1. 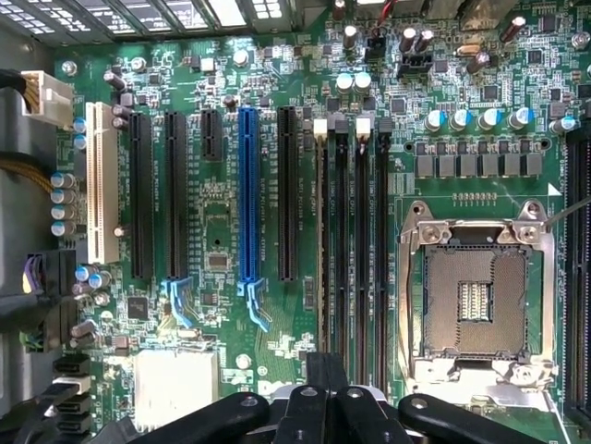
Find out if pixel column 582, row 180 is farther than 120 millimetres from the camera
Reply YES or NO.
YES.

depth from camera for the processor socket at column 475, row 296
185 millimetres.

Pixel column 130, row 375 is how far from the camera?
208 millimetres.

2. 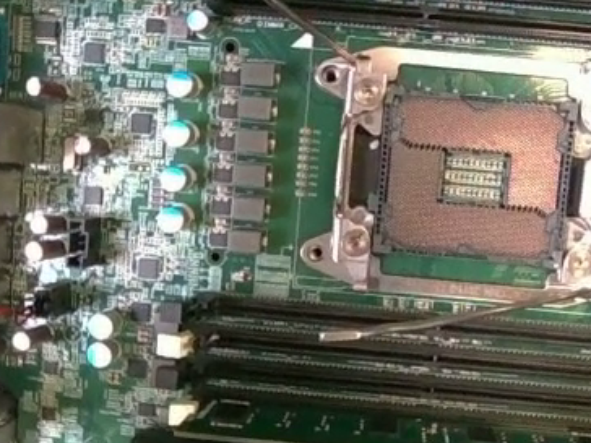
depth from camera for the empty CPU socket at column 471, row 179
196 millimetres.

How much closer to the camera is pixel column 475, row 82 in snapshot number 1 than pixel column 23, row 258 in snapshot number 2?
37 millimetres.

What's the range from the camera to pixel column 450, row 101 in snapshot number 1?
186 millimetres.

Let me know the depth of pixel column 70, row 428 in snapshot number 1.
205 millimetres.

